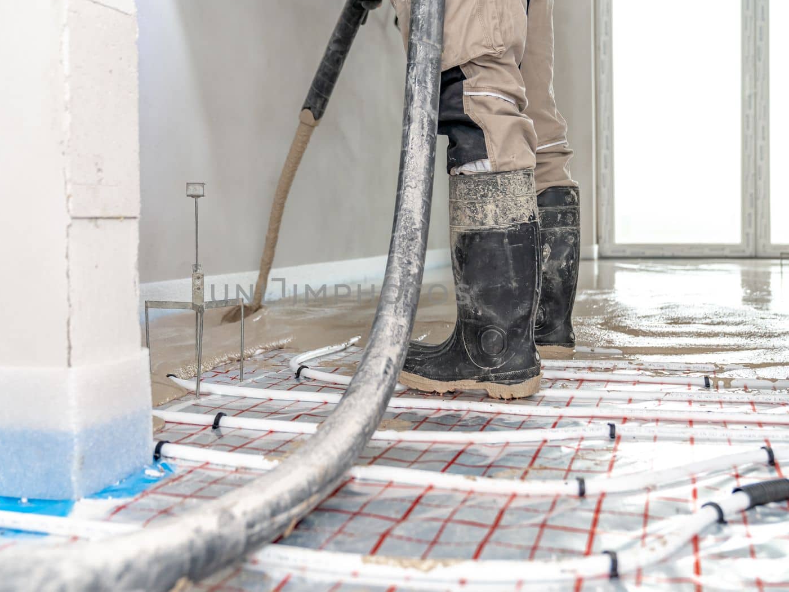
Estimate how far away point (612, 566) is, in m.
0.716
